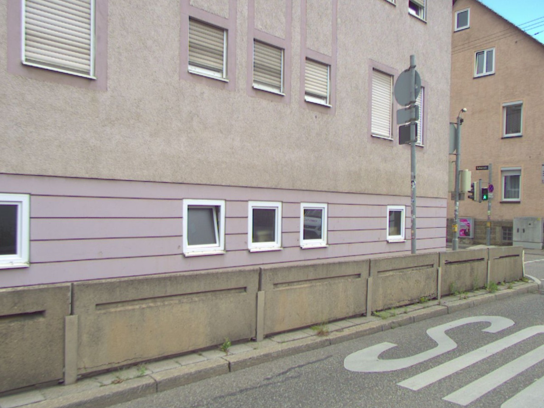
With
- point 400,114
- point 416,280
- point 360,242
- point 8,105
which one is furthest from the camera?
point 360,242

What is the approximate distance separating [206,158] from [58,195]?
7.29ft

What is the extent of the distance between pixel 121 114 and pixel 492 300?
7201mm

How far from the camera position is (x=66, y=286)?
206 inches

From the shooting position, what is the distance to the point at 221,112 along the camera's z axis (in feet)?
22.5

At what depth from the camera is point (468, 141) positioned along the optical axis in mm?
23825

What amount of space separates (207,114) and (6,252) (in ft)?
10.7

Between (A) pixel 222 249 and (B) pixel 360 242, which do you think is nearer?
(A) pixel 222 249

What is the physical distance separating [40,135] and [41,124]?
4.7 inches

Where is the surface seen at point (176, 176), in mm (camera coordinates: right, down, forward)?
(-1352, -372, 6345)

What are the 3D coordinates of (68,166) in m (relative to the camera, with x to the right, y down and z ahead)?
(-2.44, -0.43, 5.26)

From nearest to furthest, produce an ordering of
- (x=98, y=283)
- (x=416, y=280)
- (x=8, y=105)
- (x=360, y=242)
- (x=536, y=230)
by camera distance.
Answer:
(x=8, y=105) < (x=98, y=283) < (x=416, y=280) < (x=360, y=242) < (x=536, y=230)

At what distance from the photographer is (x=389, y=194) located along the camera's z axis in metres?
10.1

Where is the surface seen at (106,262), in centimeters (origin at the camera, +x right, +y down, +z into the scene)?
(-210, 72, 559)

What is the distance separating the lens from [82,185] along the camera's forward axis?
5.39 m

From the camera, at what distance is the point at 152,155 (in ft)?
19.9

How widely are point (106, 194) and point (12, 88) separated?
156 centimetres

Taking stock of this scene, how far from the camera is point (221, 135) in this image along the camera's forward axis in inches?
271

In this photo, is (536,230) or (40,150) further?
(536,230)

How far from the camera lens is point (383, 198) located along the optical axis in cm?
1002

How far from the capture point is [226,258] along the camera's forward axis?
22.8 feet

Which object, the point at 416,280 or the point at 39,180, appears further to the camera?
the point at 416,280

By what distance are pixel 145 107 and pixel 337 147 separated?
4.08 meters
